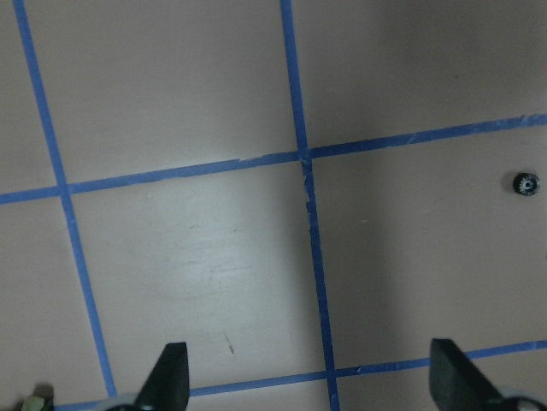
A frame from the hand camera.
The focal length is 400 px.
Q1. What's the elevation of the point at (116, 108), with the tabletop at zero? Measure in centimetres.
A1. Roughly 0.0 cm

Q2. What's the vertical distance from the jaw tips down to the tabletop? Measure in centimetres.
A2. Roughly 24.1 cm

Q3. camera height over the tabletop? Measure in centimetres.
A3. Roughly 38.6 cm

